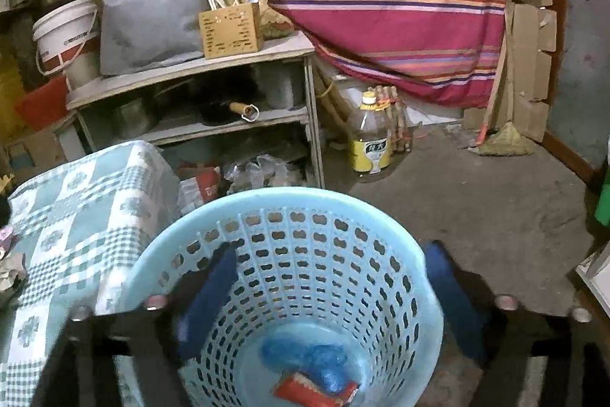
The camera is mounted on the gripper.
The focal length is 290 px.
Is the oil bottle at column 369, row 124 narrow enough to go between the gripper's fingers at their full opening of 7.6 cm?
no
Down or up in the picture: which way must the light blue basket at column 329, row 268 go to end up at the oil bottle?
up
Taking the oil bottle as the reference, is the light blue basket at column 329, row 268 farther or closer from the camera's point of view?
closer
